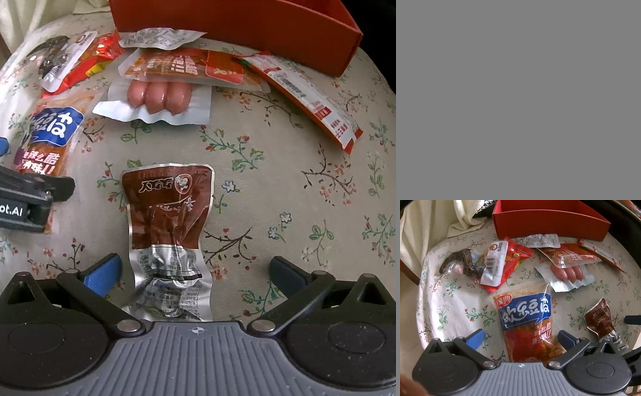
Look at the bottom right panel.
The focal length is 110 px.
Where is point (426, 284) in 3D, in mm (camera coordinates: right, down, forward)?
(-217, -46, 186)

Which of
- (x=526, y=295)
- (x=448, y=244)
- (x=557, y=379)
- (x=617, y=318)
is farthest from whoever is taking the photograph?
(x=448, y=244)

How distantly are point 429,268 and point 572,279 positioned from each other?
32.1cm

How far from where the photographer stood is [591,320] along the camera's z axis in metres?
0.148

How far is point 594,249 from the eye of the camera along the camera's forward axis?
0.180m

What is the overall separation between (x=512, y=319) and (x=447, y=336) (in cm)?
11.2

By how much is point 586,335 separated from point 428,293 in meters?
0.303

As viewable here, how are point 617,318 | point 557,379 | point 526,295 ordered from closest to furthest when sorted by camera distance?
point 557,379, point 526,295, point 617,318

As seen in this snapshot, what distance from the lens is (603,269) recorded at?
0.189 metres

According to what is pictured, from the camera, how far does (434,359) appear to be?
51mm

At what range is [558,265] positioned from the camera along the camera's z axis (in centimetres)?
15.5

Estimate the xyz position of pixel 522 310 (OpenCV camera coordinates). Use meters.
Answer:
(0.001, 0.007, 0.132)

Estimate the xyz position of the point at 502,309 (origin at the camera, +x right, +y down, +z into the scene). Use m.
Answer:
(-0.024, 0.006, 0.142)

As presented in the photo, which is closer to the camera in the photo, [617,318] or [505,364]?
[505,364]

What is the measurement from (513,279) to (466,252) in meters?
0.118

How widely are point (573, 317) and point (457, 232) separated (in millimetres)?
385

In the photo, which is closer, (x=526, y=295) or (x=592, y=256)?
(x=526, y=295)

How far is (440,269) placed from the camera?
0.189 metres

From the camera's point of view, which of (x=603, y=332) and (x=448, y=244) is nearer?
(x=603, y=332)

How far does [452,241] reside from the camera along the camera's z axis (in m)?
0.241

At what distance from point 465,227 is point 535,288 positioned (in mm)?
299

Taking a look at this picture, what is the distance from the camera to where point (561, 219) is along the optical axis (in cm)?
17.3

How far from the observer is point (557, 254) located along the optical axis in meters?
0.168
